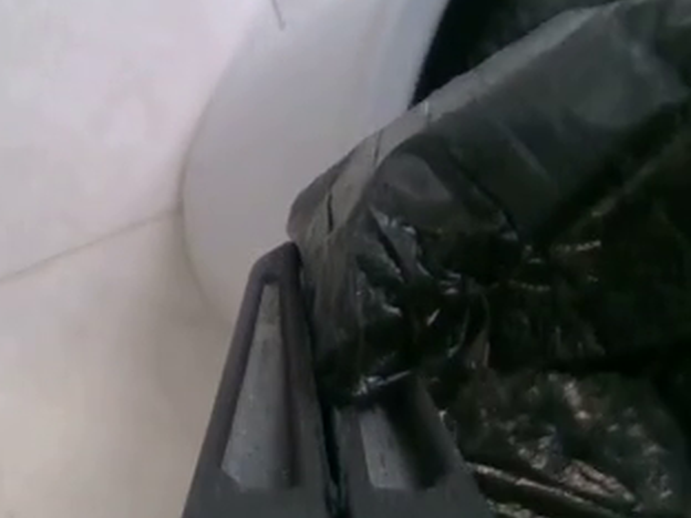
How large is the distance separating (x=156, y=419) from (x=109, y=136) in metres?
0.150

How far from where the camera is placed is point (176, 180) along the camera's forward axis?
36.4 centimetres

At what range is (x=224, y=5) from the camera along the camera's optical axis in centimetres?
36.5

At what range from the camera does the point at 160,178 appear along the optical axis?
0.360 m

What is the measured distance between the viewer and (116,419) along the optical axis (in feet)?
1.193

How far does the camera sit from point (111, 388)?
1.183 ft

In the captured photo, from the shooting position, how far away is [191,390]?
1.256 ft

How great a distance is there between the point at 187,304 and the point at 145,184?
0.218ft

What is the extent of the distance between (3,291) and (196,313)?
9.9 centimetres

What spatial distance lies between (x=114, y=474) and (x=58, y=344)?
0.078m

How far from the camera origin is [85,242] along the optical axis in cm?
34.6

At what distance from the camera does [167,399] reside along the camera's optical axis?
1.236ft

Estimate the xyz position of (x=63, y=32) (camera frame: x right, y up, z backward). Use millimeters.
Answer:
(-133, 107, -330)

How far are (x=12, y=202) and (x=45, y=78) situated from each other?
61 millimetres

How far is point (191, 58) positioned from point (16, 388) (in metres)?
0.187

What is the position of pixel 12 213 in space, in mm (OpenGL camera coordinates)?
(-159, 22, -328)

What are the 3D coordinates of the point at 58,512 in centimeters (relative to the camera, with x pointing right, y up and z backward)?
(-15.0, -13.3, -35.6)

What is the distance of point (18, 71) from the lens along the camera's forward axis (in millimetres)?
322
